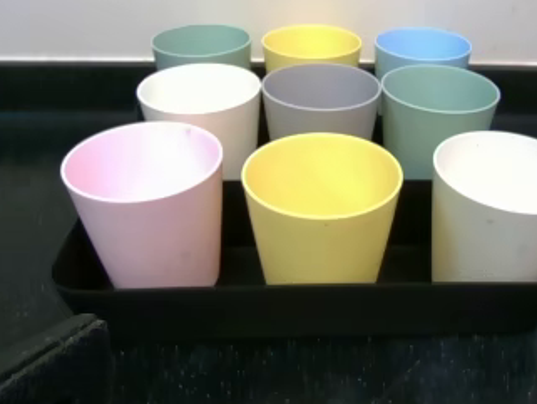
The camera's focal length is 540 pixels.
1. If I poke the left side of the white cup near column 509, row 181, as seen in the image, does it move closer to the yellow cup near column 323, row 176?
No.
2. Which direction, right or left, in the image should the yellow cup near column 323, row 176 be carried to place it onto the white cup near column 509, row 181?
Right.
